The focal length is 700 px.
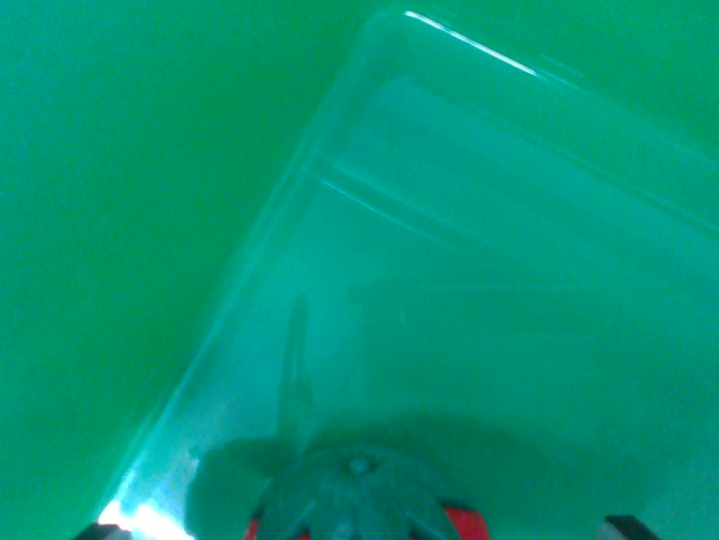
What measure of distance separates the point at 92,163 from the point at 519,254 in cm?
9.0

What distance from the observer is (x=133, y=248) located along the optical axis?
0.137 meters

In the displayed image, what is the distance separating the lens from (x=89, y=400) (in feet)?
0.455

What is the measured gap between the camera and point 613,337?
15.2 cm

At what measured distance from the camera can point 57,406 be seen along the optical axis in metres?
0.131

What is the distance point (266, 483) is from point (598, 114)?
0.108 meters

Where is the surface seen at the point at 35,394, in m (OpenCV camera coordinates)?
(-0.057, 0.022, 0.127)

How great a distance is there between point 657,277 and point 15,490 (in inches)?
5.27

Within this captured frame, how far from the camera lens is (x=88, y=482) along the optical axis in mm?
151

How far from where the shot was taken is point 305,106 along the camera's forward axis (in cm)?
15.5

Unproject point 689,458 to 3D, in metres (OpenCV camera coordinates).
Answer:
(0.069, 0.040, 0.149)

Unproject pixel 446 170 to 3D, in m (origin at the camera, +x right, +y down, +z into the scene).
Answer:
(0.019, -0.022, 0.157)

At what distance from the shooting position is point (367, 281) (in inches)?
6.18

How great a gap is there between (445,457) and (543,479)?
2.1 cm

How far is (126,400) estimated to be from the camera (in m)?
0.149

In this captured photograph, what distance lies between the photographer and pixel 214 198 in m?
0.144

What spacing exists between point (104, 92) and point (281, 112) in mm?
35
